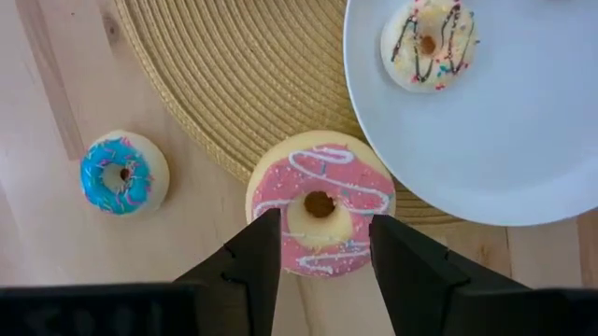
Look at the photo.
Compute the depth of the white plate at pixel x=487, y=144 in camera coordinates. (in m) It's about 0.169 m away.
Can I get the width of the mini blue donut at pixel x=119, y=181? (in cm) My estimate is 4.6 cm.
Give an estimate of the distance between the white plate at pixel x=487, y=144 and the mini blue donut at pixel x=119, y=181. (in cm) Best guess: 21.0 cm.
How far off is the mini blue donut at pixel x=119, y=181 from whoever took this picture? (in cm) Looks like 17.2 cm.
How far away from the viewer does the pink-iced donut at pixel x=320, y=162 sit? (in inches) It's about 6.0 in away.
